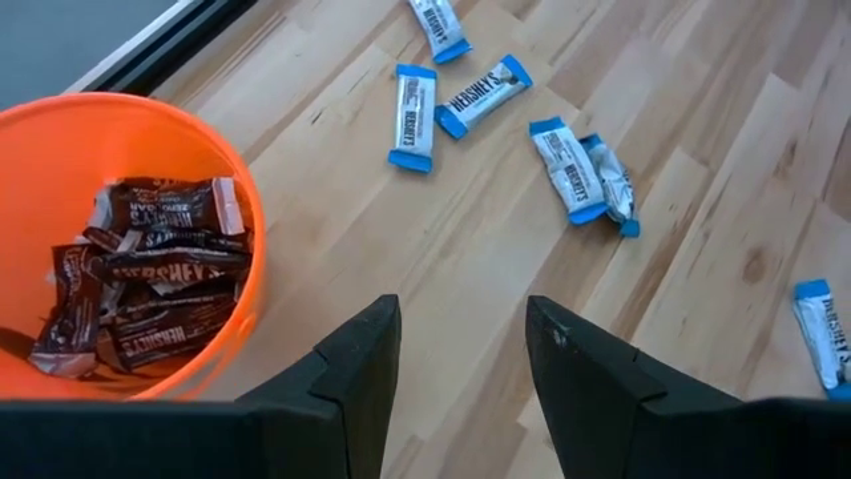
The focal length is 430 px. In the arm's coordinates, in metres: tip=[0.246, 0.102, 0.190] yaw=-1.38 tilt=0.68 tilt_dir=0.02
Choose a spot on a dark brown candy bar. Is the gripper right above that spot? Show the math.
Dark brown candy bar: at (67, 343)
Where the gripper would land: (406, 362)
Gap right in the image: about -0.175 m
Gap up in the image: about 0.004 m
Image right, in the arm's axes = (cos(yaw), sin(yaw)) = (cos(-1.38), sin(-1.38)) = (0.190, -0.982)
Image up, in the arm's axes = (-sin(yaw), cos(yaw)) = (0.982, 0.190)
Move = gap right * image right + gap up * image up = -0.175 * (0.190, -0.982) + 0.004 * (0.982, 0.190) = (-0.029, 0.173) m
Goal = tip + move = (0.246, 0.102) + (-0.029, 0.173) = (0.217, 0.275) m
Distance to move = sqrt((-0.029)^2 + 0.173^2) = 0.175 m
Lined up (within 0.02 m)? 0.175 >= 0.02, so no
